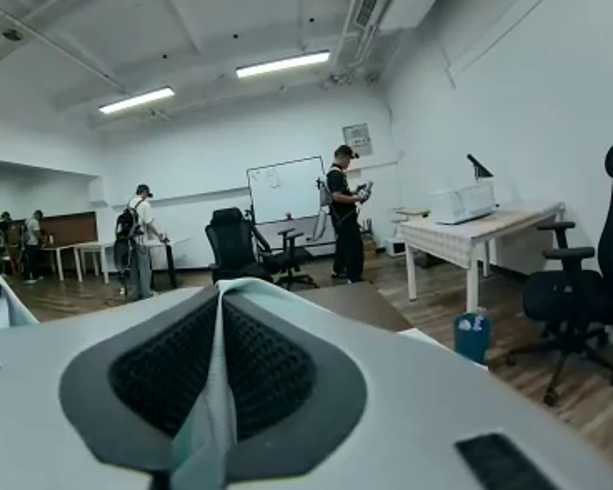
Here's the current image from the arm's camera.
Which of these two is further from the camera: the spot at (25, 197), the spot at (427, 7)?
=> That's the spot at (25, 197).
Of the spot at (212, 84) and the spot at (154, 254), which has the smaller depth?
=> the spot at (212, 84)
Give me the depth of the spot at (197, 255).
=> 14.2 feet, roughly.
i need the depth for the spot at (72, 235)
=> It's 13.3 feet away.
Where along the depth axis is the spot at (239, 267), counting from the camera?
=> Its depth is about 8.7 feet.
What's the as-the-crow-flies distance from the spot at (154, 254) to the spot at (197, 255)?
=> 2.8 feet or so.
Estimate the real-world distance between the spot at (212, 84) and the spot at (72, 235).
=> I get 14.8 feet.
